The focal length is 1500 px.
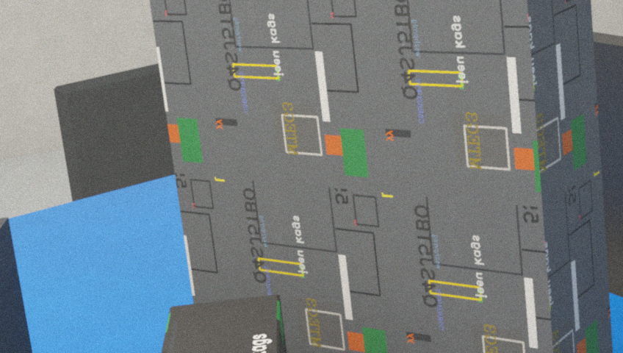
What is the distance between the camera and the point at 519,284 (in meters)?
0.602

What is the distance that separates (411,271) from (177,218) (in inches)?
21.08

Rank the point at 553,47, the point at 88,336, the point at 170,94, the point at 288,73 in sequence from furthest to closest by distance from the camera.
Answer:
the point at 88,336 → the point at 170,94 → the point at 288,73 → the point at 553,47

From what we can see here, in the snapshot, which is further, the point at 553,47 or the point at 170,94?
the point at 170,94

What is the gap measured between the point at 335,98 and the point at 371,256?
0.230 ft

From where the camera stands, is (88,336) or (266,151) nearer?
(266,151)

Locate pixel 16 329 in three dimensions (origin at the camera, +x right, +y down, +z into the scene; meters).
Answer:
(-0.116, 0.060, 0.590)

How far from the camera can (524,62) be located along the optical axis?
0.570 metres

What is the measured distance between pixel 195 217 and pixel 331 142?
93 millimetres

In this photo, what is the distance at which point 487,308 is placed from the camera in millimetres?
614

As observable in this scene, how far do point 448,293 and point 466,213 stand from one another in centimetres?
3.8

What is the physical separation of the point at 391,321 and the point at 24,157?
3521mm

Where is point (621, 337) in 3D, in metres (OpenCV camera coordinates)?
(0.173, 0.090, 0.837)

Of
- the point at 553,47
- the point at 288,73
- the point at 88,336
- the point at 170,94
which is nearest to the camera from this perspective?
the point at 553,47

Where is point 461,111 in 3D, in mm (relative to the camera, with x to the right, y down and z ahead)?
(59, -26, 593)

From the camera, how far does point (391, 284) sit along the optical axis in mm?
639

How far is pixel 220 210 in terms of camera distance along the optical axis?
68.4cm

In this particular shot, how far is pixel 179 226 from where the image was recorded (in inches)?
44.34

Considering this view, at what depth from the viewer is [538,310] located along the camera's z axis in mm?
600

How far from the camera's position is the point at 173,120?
2.247 ft

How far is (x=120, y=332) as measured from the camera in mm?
932

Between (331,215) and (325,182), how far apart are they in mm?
15

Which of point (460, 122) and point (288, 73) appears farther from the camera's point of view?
point (288, 73)
